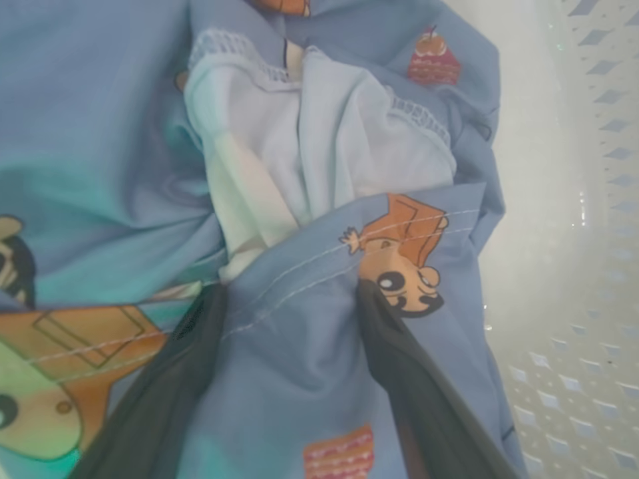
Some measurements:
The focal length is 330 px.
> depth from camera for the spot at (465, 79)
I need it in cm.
11 cm
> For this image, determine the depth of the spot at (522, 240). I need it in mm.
147 mm
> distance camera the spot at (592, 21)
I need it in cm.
11 cm
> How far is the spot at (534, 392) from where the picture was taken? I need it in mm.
144 mm
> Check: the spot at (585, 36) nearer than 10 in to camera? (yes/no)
Yes
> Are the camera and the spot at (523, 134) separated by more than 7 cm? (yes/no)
Yes
